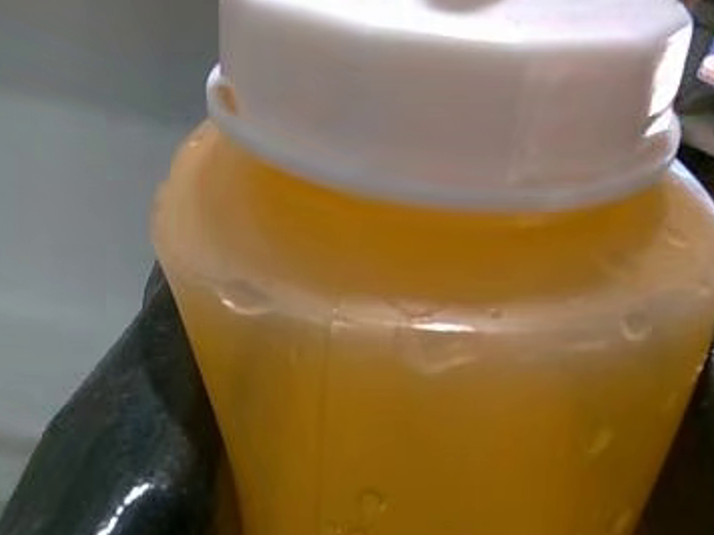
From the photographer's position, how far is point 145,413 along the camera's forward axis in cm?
6.1

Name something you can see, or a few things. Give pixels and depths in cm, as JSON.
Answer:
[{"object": "upright yellow squeeze bottle", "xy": [446, 393], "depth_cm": 5.7}]

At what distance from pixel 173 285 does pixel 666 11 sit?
45 mm

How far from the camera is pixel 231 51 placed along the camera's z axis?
0.205 feet

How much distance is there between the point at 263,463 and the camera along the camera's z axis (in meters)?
0.06

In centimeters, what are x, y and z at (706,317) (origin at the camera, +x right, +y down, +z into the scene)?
(2.7, 0.4, 6.2)

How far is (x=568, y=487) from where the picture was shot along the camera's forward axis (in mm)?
63

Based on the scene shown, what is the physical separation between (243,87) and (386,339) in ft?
0.07

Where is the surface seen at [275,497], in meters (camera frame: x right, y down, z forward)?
(-0.006, 0.018, 0.065)

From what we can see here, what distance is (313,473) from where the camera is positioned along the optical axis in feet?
0.20

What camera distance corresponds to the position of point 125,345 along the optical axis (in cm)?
6.7

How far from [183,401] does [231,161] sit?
0.02 metres

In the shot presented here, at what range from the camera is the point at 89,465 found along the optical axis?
5.9 cm

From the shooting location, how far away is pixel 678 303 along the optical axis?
0.200ft
